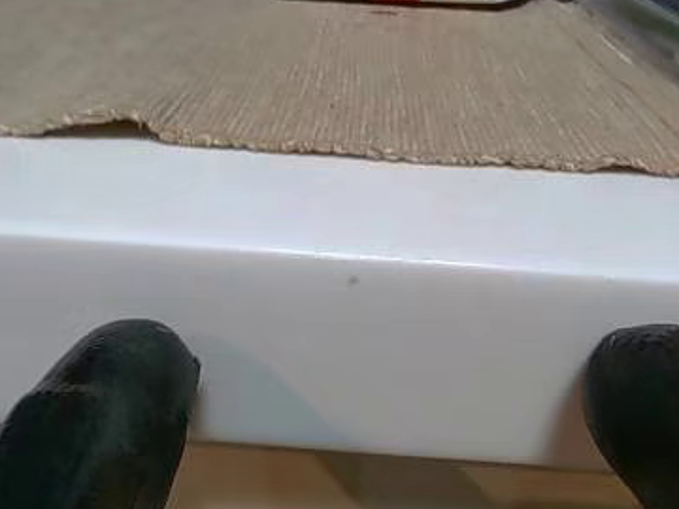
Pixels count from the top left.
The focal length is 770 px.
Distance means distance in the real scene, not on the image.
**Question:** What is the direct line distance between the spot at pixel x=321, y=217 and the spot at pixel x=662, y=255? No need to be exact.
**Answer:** 48 millimetres

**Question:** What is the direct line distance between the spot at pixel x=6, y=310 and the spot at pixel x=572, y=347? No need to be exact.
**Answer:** 80 millimetres

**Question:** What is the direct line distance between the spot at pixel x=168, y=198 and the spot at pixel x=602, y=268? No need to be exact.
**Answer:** 62 millimetres

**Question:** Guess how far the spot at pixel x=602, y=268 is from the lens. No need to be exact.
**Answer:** 103 millimetres

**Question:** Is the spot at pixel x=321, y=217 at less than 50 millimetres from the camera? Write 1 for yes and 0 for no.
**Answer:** 0

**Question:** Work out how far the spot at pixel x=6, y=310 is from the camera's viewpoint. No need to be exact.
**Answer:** 108 millimetres

